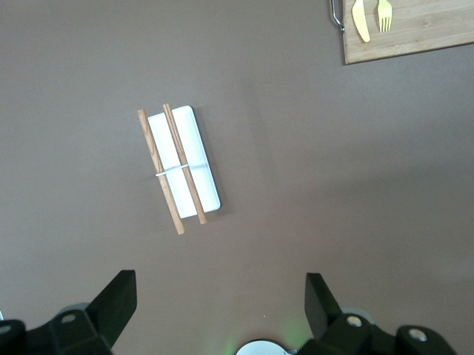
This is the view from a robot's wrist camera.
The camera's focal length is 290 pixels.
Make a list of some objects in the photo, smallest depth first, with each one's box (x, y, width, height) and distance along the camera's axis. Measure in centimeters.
1. wooden stick: [137, 109, 47, 125], 51.2 cm
2. wooden stick: [163, 104, 44, 120], 52.9 cm
3. wooden tray: [343, 0, 131, 64], 56.7 cm
4. gold knife: [352, 0, 18, 43], 56.9 cm
5. white rectangular plate: [148, 106, 73, 112], 63.4 cm

